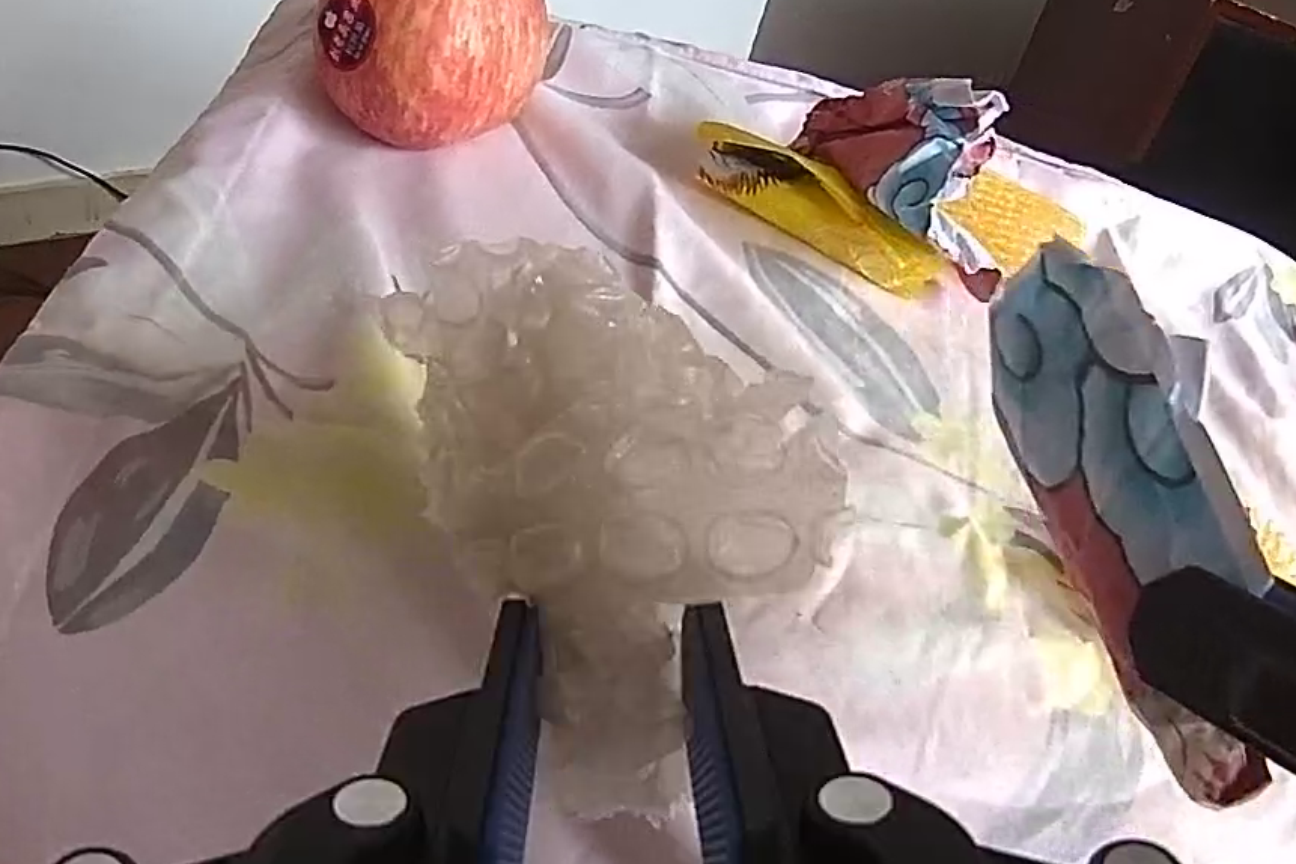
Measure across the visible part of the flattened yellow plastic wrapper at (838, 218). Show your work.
Actual span ≈ 9.4 cm
Edge pixels: (700, 141), (940, 276)
Span in pixels = √((940 - 700)² + (276 - 141)²) = 275 px
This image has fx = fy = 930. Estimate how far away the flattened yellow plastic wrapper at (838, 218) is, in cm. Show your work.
Depth = focal length × actual span / span in pixels = 930 × 9.4 / 275 = 31.8 cm
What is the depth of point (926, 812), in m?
0.075
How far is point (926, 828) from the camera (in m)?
0.073
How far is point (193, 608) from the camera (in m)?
0.180
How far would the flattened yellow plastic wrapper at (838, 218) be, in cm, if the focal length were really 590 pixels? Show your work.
Depth = focal length × actual span / span in pixels = 590 × 9.4 / 275 = 20.2 cm
